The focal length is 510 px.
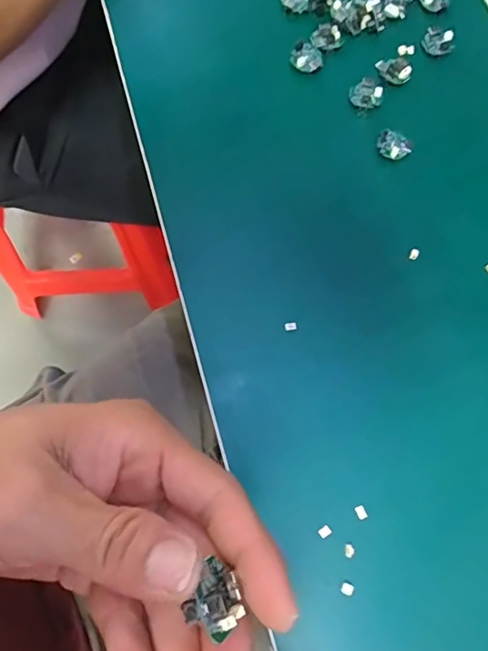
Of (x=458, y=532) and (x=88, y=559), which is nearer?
(x=88, y=559)

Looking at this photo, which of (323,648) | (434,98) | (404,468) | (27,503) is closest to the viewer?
(27,503)

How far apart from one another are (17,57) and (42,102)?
0.043 metres

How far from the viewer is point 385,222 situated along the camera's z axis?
14.00 inches

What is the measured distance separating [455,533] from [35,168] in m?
0.530

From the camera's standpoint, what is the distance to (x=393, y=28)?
0.400 m

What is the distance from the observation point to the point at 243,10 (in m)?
0.412

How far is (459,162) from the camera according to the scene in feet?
1.204

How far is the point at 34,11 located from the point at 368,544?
0.441m

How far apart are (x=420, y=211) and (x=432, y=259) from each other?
36 millimetres

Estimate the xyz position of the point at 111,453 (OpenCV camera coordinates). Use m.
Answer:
(-0.046, 0.045, 0.178)

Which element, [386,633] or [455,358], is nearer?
[386,633]

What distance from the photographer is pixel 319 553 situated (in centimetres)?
29.1

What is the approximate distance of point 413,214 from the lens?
35.5 centimetres

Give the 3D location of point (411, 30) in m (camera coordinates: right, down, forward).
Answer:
(0.131, -0.230, 0.400)

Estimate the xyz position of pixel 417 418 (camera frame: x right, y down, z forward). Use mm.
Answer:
(107, 58, 317)

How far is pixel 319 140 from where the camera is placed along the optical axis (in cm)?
37.6

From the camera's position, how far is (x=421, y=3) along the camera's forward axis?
40.6 centimetres

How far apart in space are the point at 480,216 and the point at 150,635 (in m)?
0.321

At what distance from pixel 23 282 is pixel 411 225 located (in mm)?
788

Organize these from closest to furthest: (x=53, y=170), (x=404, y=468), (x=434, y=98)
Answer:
1. (x=404, y=468)
2. (x=434, y=98)
3. (x=53, y=170)

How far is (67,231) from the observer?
3.688 ft

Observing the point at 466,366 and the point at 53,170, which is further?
the point at 53,170
